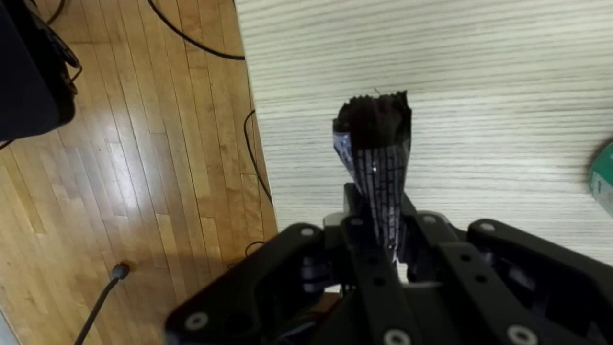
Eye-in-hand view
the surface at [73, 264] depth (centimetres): 151.7
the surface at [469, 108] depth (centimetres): 21.3
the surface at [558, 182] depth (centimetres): 22.3
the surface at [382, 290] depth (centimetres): 8.7
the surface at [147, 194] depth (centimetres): 126.1
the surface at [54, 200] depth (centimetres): 137.0
